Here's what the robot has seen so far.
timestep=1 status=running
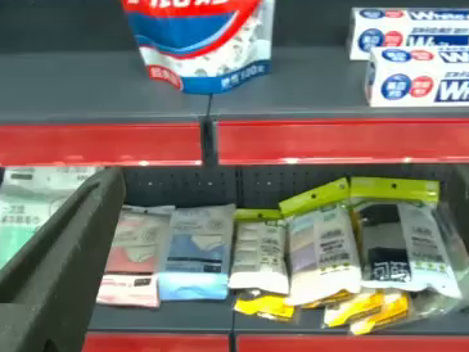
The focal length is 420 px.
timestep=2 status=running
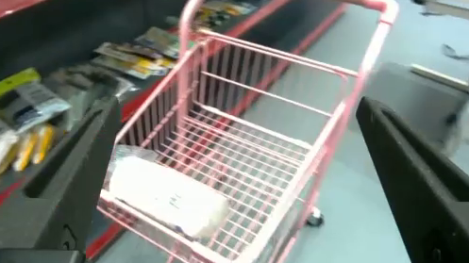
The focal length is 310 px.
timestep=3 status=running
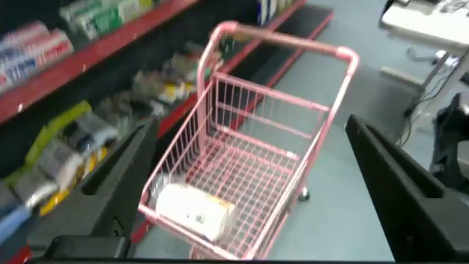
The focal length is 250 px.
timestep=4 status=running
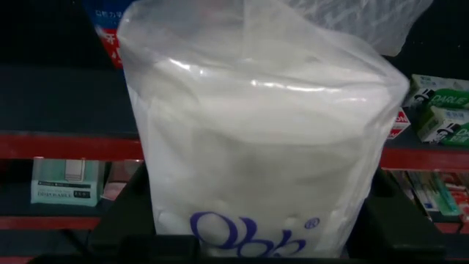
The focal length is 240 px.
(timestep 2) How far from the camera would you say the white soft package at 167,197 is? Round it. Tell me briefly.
Close to 46 centimeters.

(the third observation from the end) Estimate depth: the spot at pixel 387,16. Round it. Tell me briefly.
It's about 61 centimeters away.

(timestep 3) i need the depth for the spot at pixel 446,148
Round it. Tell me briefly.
That's 139 centimeters.

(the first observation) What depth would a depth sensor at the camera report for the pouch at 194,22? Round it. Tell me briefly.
The depth is 39 centimeters.

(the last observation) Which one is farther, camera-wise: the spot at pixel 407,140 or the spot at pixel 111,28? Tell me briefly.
The spot at pixel 407,140 is deeper.

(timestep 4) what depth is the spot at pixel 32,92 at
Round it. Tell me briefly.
I'd say 39 centimeters.

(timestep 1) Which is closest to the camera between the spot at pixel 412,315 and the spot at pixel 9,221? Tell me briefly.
That's the spot at pixel 412,315.

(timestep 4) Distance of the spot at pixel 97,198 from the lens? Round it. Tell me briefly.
About 70 centimeters.

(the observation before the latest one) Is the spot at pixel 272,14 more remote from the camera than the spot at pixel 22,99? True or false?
True.

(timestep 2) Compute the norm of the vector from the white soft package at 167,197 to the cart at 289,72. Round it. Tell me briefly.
Best guess: 159 centimeters.

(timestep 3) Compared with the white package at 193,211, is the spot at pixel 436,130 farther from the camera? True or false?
True.

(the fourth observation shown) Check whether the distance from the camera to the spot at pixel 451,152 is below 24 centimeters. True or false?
False.

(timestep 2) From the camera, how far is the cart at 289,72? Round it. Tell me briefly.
Somewhere near 192 centimeters.

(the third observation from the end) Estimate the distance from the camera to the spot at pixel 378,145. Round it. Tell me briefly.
Maybe 12 centimeters.

